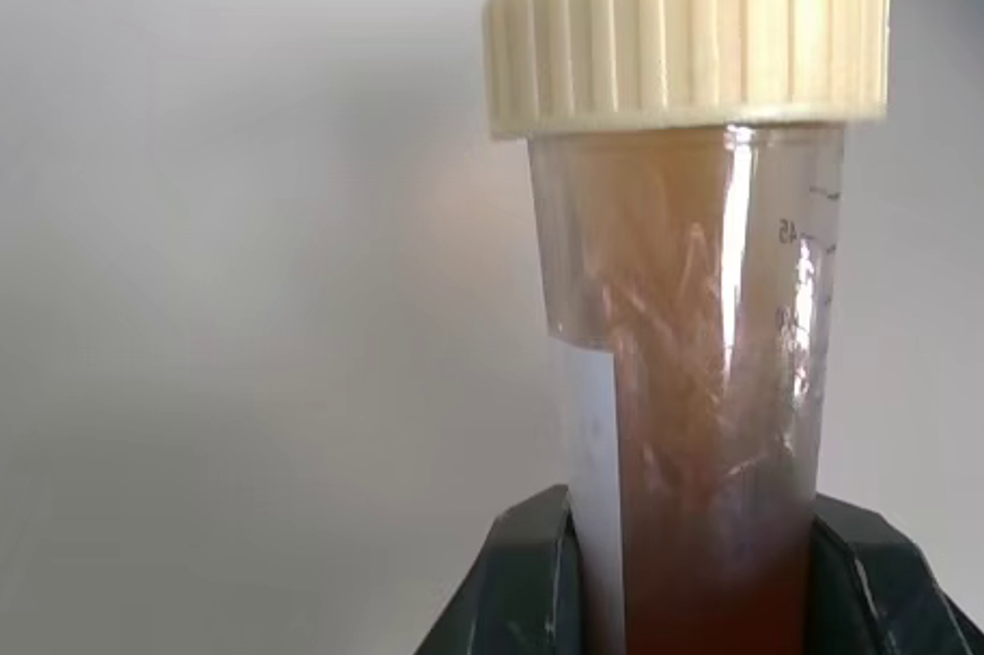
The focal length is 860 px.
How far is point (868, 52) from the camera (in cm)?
6.9
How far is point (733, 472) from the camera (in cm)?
7.2
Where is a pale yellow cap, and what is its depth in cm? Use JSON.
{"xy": [685, 35], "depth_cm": 6.3}
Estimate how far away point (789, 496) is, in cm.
7.5
